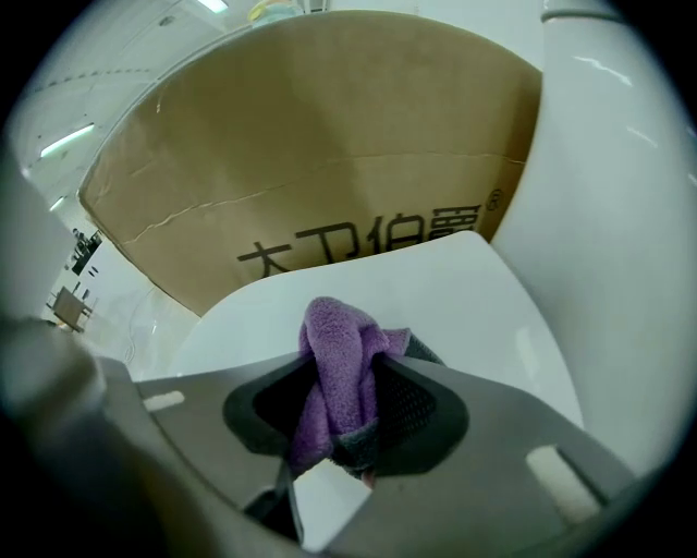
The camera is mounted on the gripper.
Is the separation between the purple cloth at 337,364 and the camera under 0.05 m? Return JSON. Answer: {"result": false}
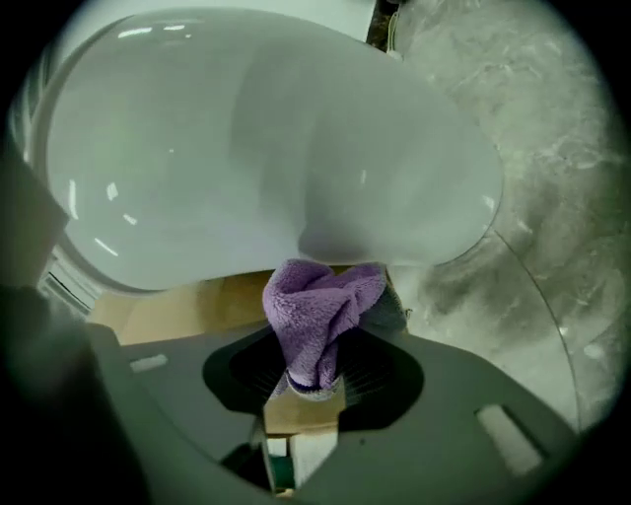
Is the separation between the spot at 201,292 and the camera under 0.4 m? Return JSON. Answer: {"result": true}
